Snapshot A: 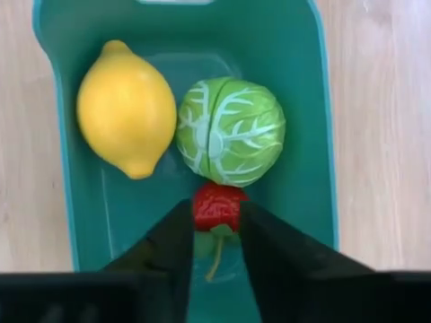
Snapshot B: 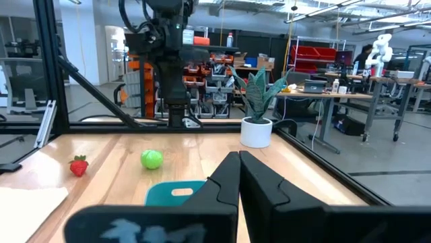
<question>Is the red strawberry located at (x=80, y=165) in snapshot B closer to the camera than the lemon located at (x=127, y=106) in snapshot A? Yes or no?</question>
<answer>No</answer>
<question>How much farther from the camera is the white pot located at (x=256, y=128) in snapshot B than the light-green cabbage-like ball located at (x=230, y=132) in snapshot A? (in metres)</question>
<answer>0.532</answer>
